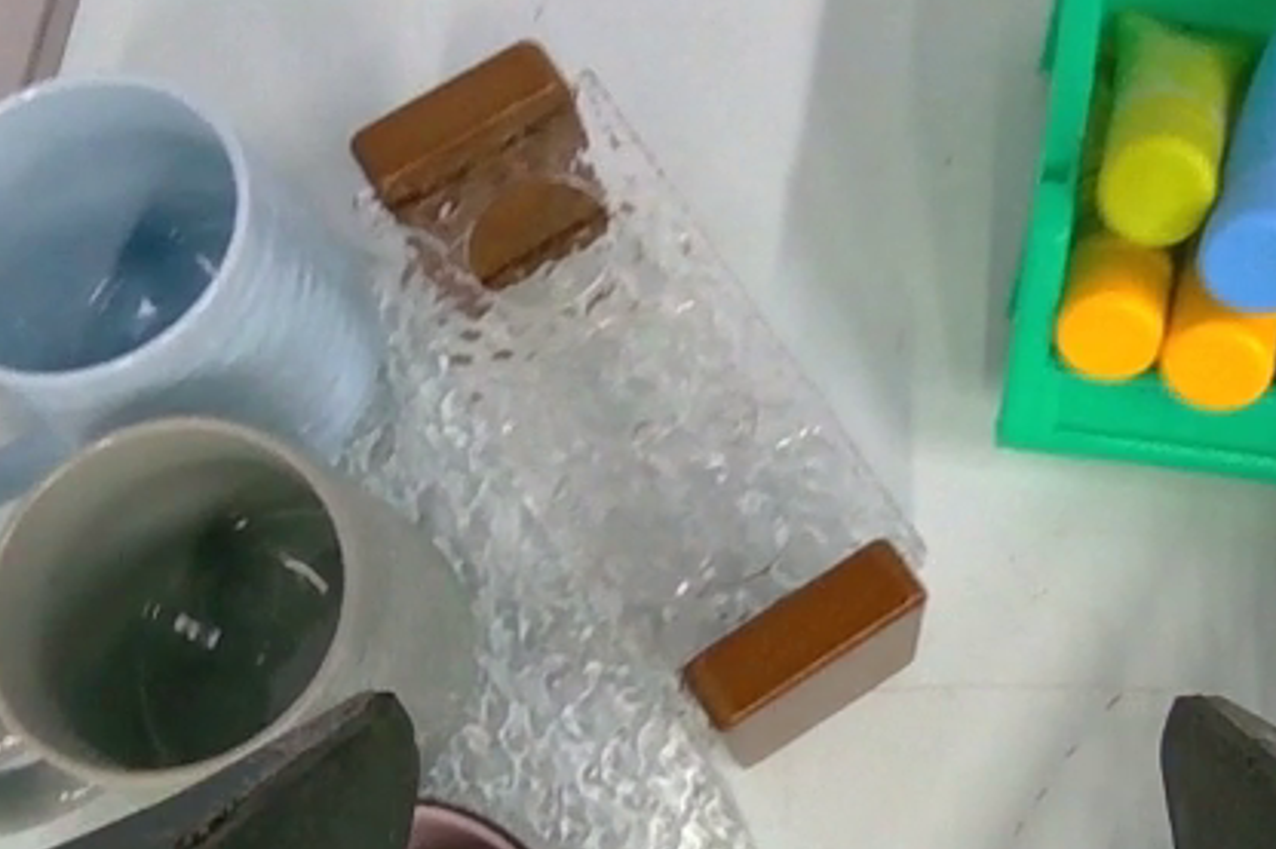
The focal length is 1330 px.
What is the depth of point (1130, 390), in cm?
35.7
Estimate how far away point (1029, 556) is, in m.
0.392
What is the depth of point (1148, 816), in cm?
37.0
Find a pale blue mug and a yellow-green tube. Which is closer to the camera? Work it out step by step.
Pale blue mug: pixel (133, 286), depth ~ 41.0 cm
Yellow-green tube: pixel (1182, 72), depth ~ 36.0 cm
Depths: 36.0 < 41.0
Answer: yellow-green tube
